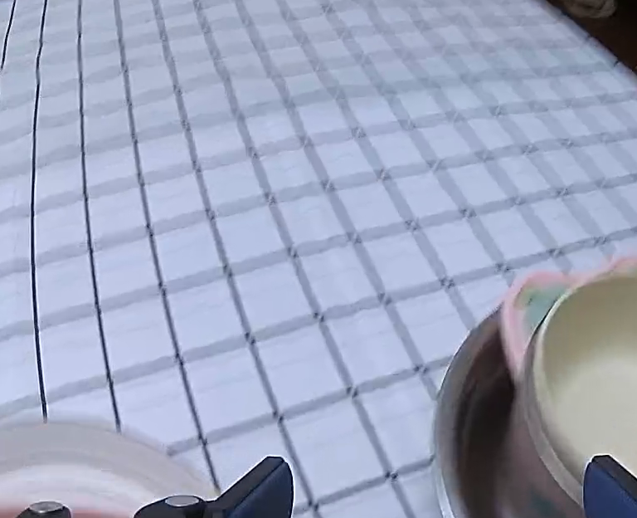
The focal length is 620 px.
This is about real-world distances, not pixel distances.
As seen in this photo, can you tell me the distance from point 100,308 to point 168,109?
177 millimetres

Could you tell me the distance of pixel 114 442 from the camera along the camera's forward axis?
0.795 feet

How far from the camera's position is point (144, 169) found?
1.309 feet

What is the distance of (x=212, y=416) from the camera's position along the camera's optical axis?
0.943 feet

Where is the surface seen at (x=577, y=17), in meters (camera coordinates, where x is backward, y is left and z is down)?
(-2.167, -0.974, -0.978)

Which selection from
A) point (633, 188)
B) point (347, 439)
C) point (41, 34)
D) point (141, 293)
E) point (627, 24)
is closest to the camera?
point (347, 439)

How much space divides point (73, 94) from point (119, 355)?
0.252m

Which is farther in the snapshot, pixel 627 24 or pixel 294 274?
pixel 627 24

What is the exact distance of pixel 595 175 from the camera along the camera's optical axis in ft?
1.347

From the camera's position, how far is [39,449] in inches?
9.63

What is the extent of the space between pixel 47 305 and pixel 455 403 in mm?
230

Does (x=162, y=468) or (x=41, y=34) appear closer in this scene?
(x=162, y=468)

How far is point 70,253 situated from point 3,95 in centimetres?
20.8

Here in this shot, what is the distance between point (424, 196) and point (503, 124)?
0.358 ft

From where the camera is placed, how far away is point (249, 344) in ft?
1.028

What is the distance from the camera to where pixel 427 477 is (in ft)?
0.876

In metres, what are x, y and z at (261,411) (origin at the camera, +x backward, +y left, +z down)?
(-0.289, 0.028, 0.071)

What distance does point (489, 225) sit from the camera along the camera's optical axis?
373 mm

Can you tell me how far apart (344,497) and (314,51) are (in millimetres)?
365

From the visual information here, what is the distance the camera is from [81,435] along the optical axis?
9.63 inches

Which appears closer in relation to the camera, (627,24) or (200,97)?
(200,97)

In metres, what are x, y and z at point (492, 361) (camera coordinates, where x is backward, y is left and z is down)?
(-0.250, -0.072, 0.043)

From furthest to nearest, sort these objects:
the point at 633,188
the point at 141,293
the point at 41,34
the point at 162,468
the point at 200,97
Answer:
the point at 41,34 > the point at 200,97 > the point at 633,188 > the point at 141,293 > the point at 162,468
